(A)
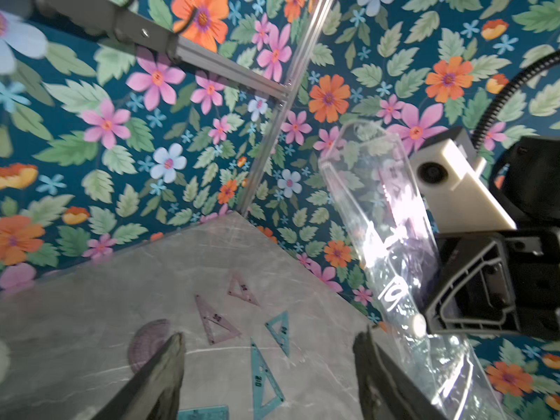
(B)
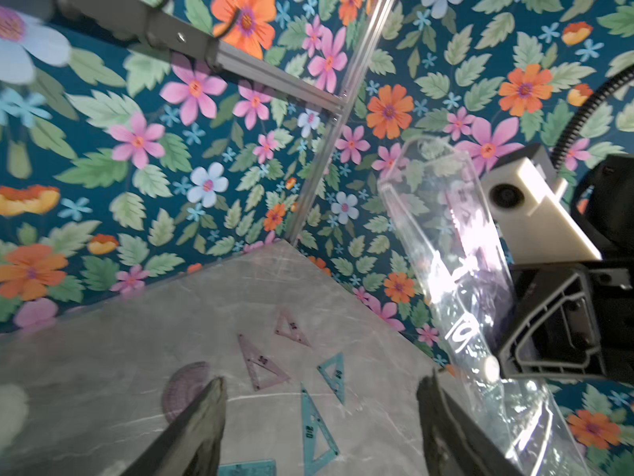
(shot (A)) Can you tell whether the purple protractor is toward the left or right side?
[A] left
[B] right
A
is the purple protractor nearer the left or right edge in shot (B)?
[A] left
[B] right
A
